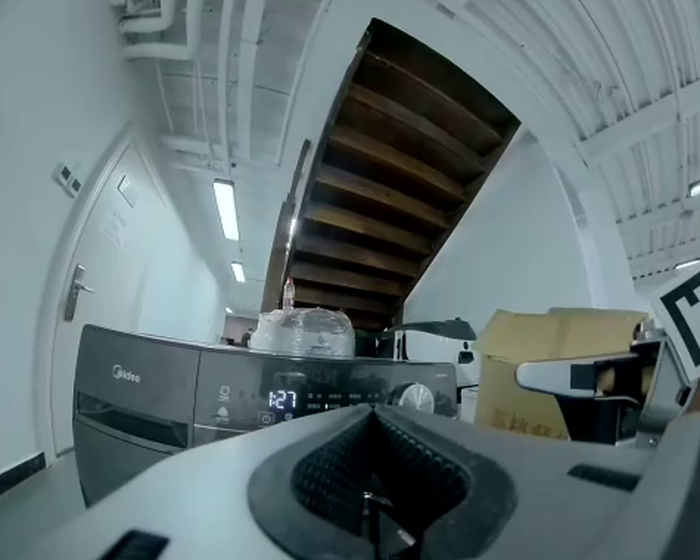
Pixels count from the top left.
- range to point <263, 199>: 2.53 metres
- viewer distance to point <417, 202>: 1.70 metres
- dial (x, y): <416, 397>
